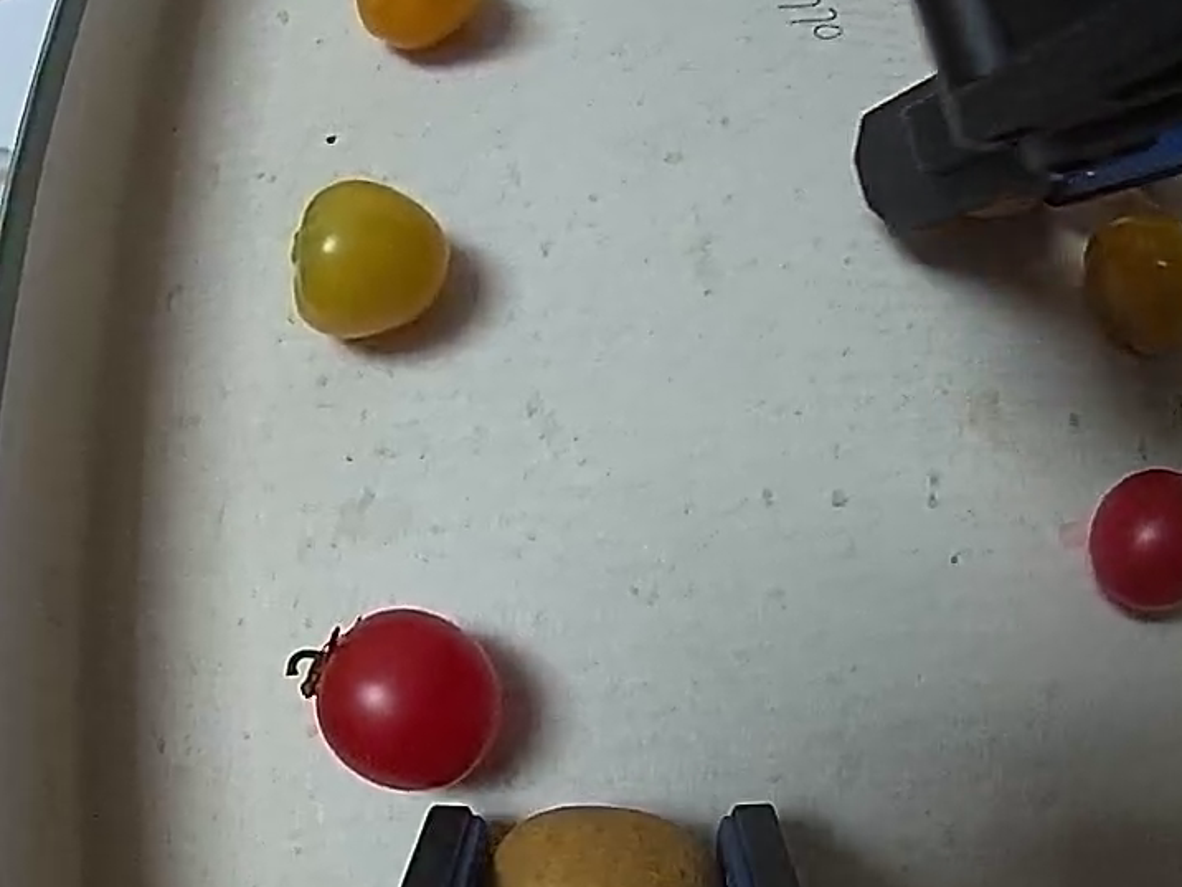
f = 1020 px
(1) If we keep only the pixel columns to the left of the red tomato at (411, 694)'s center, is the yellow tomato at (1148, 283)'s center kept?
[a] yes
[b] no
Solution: b
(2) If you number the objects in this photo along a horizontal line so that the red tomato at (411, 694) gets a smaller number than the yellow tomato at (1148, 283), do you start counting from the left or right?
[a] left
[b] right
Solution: a
